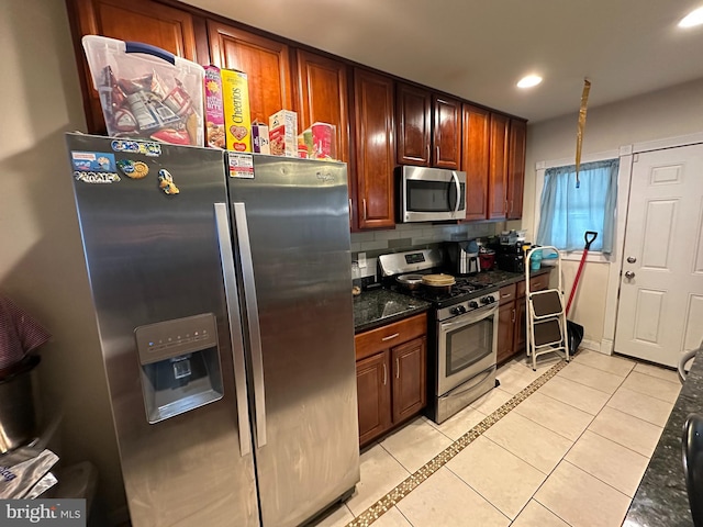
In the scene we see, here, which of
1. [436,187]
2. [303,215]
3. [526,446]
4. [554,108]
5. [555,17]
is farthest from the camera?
[554,108]

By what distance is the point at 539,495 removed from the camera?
60.7 inches

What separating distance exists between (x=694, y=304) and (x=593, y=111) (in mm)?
2004

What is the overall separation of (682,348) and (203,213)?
3.98 meters

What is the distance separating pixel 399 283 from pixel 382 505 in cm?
139

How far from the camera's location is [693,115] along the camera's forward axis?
234 centimetres

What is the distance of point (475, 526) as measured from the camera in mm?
1411

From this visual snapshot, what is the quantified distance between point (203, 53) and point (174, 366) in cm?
144

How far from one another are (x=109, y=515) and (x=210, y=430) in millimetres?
1008

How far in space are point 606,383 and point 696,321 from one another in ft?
3.12

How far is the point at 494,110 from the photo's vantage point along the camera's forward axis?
2.79 m

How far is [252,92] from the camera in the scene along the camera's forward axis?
1487 mm

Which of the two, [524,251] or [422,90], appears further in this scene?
[524,251]

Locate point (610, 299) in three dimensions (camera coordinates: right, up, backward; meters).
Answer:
(2.68, -0.37, -2.93)

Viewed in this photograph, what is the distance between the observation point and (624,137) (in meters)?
2.68

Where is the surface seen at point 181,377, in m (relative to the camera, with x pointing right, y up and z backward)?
(-0.66, -0.44, -1.11)

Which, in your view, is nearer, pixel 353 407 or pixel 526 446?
pixel 353 407

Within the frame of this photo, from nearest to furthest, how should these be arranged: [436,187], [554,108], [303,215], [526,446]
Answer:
[303,215] < [526,446] < [436,187] < [554,108]

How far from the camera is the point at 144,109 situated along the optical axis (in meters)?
0.96

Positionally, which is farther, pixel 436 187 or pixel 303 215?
pixel 436 187

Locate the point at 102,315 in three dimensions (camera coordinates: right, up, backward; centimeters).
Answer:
(-78, -16, -89)

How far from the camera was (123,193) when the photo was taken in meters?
0.89

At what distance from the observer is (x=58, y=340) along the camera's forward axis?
4.35 feet
